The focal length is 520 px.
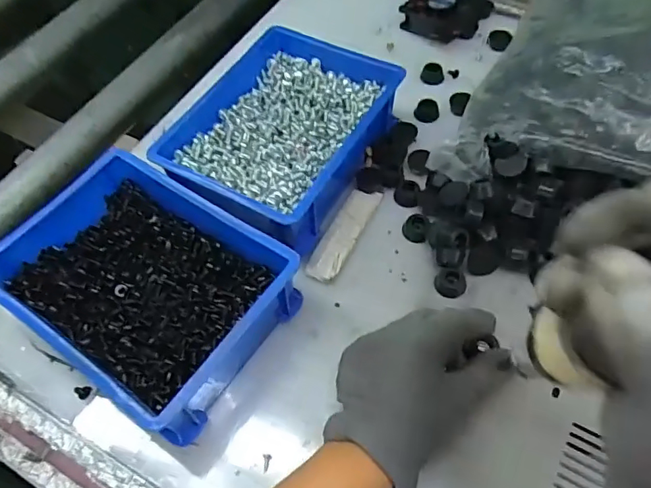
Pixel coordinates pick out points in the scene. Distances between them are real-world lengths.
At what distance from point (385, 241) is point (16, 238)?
0.931ft

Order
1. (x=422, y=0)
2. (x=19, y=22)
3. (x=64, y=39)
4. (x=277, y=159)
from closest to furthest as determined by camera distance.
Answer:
(x=277, y=159), (x=422, y=0), (x=64, y=39), (x=19, y=22)

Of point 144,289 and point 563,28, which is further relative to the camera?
point 563,28

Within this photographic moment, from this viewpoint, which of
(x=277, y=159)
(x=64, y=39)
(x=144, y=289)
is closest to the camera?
(x=144, y=289)

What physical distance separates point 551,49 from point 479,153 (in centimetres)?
11.5

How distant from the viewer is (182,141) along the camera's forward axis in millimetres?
450

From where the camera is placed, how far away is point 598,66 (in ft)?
1.379

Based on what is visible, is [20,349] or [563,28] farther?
[563,28]

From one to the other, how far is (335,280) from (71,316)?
0.198m

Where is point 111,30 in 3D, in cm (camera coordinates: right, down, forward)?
(-29.6, -29.4, 71.8)

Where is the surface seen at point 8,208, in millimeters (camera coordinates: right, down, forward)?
(-308, -34, 507)

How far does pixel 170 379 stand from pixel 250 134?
0.726 ft

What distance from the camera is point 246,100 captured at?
0.482 meters

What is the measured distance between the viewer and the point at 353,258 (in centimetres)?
43.0

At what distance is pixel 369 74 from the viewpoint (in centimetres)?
48.1

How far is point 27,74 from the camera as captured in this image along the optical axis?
62.5 cm

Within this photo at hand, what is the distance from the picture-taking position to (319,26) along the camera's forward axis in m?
0.597

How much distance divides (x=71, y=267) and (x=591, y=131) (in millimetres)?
418

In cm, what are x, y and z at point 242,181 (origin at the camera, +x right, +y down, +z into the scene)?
(-6.9, -5.2, 43.2)

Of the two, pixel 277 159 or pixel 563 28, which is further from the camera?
pixel 563 28

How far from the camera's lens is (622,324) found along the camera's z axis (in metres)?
0.147

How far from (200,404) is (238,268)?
0.333ft

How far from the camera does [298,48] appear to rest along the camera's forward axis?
1.651ft
